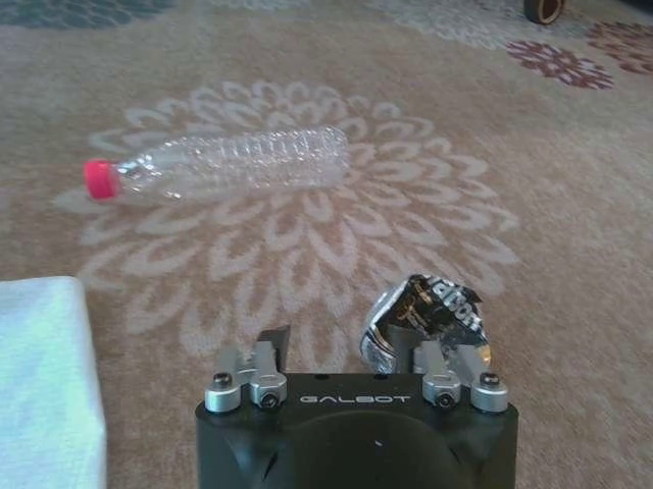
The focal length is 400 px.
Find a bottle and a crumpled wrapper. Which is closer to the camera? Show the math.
Bottle: pixel (225, 164), depth ~ 36.2 cm
Crumpled wrapper: pixel (423, 311), depth ~ 25.9 cm
Compare the depths: 25.9 < 36.2
Closer: crumpled wrapper
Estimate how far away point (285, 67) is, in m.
0.61
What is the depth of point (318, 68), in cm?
62.0
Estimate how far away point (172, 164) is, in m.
0.35
